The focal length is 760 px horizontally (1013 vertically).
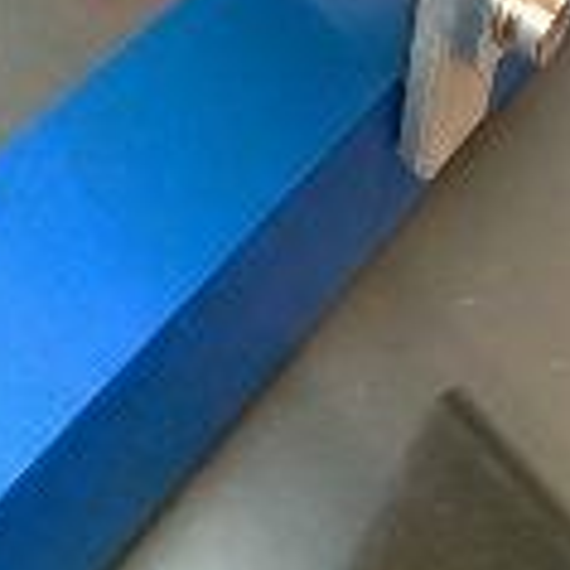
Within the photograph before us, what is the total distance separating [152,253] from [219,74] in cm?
3.3

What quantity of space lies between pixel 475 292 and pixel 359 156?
34 mm

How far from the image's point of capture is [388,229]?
15.4 centimetres

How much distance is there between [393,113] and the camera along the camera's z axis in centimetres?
14.9

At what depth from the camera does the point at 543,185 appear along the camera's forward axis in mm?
169

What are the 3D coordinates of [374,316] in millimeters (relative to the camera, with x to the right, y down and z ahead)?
(18, 5, 156)

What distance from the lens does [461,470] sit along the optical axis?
10.5 cm

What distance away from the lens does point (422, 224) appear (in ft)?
0.542

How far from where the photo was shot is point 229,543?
0.138 m

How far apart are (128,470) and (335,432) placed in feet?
0.127

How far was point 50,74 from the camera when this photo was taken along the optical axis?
0.186 m

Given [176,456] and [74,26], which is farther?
[74,26]

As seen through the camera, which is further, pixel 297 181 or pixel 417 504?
pixel 297 181

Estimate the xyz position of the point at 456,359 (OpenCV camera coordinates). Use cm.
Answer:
(3.4, 1.1, 15.2)

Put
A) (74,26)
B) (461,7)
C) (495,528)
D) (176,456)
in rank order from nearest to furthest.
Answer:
(495,528)
(461,7)
(176,456)
(74,26)

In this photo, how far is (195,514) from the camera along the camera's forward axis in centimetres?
14.0

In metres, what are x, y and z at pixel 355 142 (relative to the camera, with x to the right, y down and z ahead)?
(0.013, -0.020, 0.142)

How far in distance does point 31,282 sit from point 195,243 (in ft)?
0.088

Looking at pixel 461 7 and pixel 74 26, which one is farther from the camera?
pixel 74 26

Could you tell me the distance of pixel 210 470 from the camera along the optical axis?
0.144 metres

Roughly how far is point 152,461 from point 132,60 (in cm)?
5.7

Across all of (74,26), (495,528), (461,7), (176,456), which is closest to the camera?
(495,528)

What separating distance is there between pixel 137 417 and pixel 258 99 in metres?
0.049
